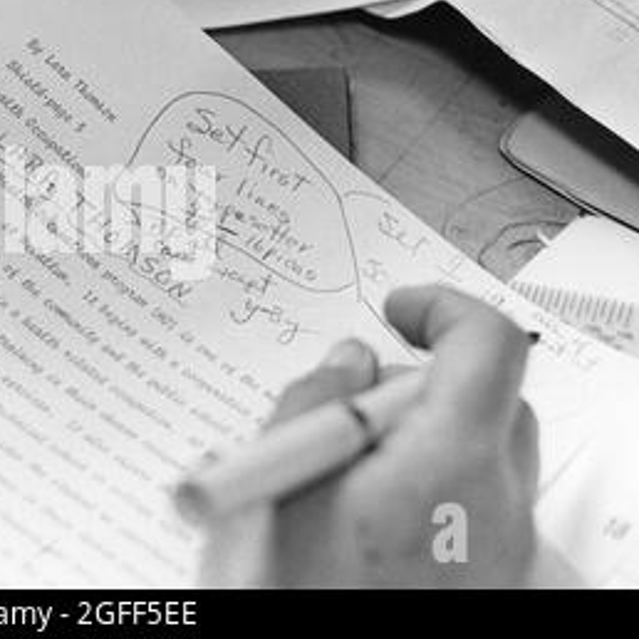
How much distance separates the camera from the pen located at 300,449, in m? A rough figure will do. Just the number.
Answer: 0.71
